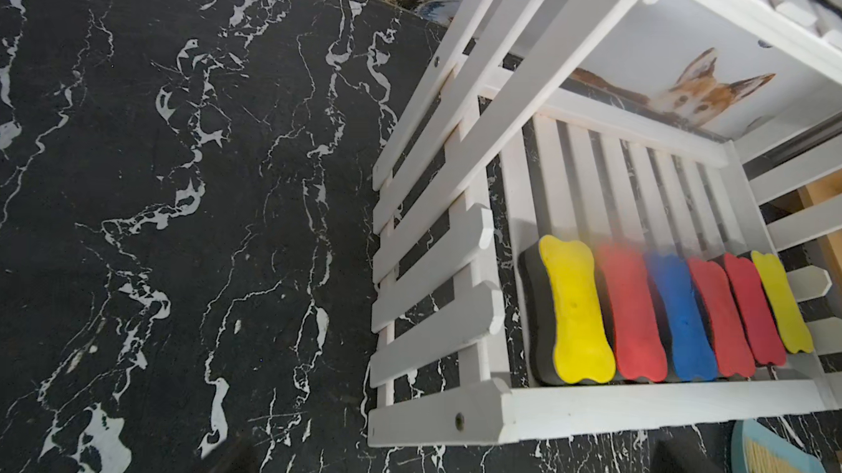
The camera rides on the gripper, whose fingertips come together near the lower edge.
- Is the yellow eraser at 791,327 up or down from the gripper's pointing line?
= down
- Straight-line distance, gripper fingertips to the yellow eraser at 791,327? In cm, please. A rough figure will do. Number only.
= 30
